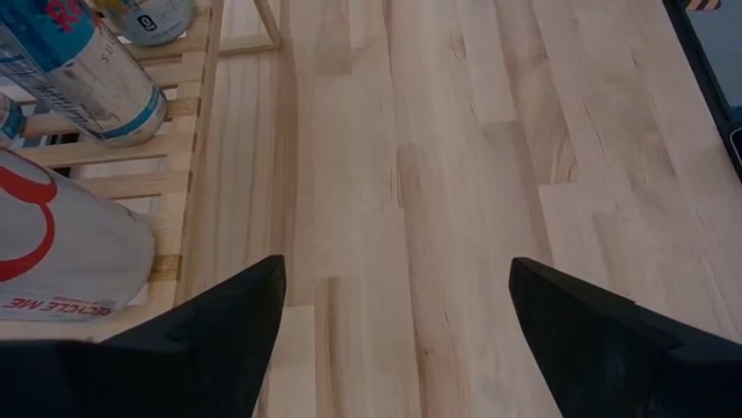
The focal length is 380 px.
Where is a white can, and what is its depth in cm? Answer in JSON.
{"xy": [65, 59], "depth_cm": 17.7}
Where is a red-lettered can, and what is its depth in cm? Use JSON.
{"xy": [75, 242], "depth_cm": 15.2}
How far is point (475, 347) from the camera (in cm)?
33.8
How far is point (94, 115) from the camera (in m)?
0.209
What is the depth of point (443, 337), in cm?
34.3
